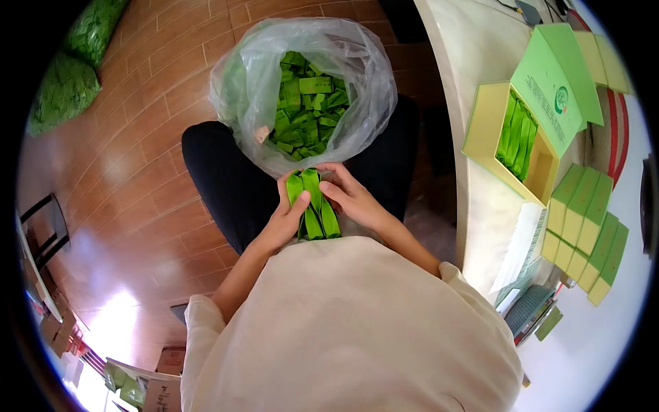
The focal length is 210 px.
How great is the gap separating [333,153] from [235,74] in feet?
1.228

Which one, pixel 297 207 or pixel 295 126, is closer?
pixel 297 207

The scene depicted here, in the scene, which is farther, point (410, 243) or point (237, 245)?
point (237, 245)

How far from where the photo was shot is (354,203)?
313 millimetres

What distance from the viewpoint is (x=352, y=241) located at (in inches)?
12.37

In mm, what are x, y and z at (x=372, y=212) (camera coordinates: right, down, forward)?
(53, 8, 313)

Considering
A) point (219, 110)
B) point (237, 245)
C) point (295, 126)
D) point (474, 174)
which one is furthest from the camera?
point (295, 126)

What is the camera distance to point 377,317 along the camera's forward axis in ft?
0.668

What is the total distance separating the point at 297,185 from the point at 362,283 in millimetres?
171

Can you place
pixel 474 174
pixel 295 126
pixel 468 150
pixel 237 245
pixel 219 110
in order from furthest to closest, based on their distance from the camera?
pixel 295 126 > pixel 219 110 > pixel 237 245 > pixel 474 174 > pixel 468 150

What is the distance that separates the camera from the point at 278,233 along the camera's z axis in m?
0.313

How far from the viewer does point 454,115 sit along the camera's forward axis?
10.26 inches

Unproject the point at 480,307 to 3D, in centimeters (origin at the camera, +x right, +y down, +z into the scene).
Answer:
(17.8, 12.4, 19.5)

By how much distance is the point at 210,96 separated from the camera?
1.460 feet

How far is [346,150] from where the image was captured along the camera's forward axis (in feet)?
1.561

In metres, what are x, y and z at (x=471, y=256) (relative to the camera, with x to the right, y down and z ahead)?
(0.273, 0.101, 0.357)

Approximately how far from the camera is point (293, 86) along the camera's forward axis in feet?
1.911

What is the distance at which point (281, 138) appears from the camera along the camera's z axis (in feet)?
2.092

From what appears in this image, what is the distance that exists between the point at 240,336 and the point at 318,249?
16.3cm

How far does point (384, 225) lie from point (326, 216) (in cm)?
9.1

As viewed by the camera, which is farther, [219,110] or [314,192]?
[219,110]

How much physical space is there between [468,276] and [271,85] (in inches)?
25.17

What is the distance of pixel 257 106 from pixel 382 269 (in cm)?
43.4
